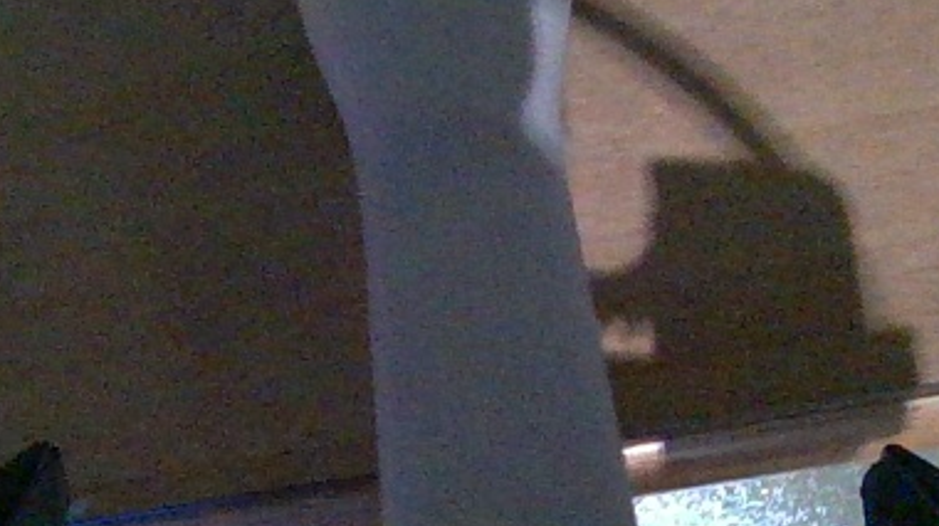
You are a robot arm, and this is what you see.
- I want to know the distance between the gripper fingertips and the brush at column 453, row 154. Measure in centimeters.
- 3.7 centimeters
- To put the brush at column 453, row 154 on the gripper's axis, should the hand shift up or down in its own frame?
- up
